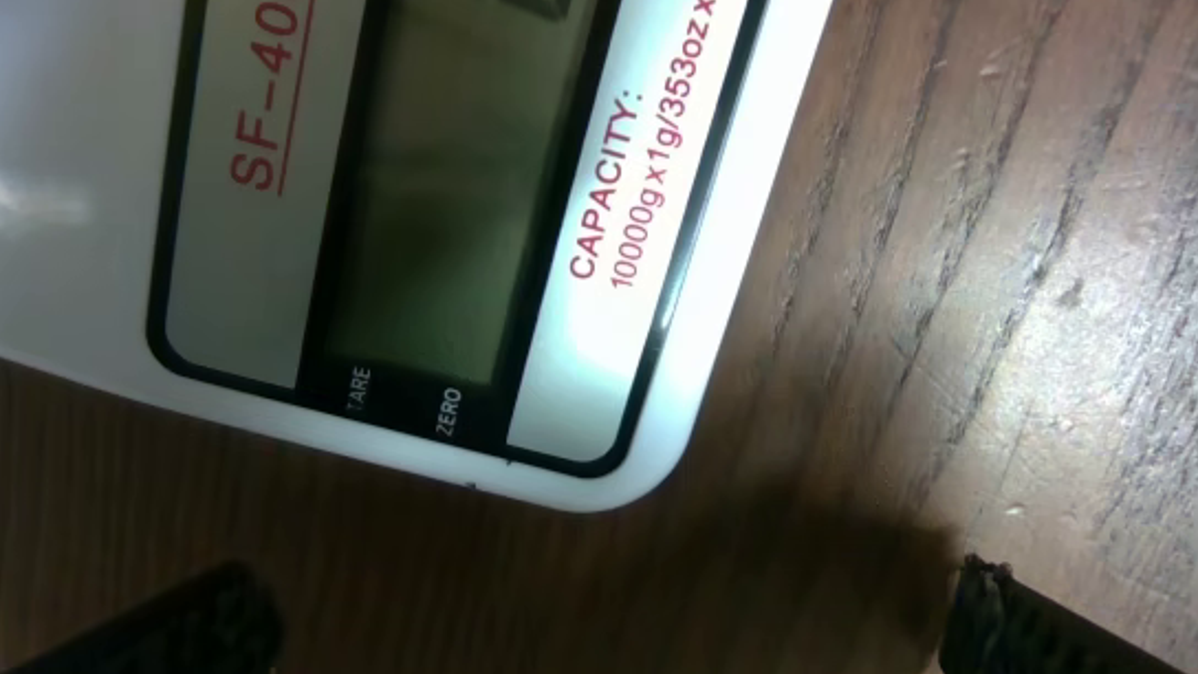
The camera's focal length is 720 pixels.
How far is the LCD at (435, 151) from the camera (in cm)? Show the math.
True size ≈ 1.9 cm
Opposite edges: (365, 136), (548, 177)
Apparent size = √((548 - 365)² + (177 - 136)²) = 188 px
Distance from the camera = focal length × true size / apparent size = 720 × 1.9 / 188 = 7.3 cm
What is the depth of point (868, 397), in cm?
9.5
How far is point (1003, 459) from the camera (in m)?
0.095
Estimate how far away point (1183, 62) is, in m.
0.083
